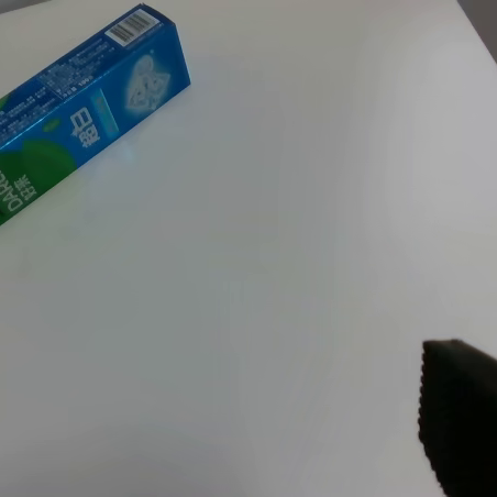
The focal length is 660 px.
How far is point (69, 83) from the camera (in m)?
0.484
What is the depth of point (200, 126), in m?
0.533
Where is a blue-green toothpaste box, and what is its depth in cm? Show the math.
Location: (33, 137)
Edges: (10, 92), (68, 175)
Size in pixels = √((68 - 10)² + (175 - 92)²) = 101 px
Real size ≈ 7.2 cm
Depth = focal length × real size / size in pixels = 660 × 7.2 / 101 = 47.0 cm
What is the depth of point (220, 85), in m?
0.561
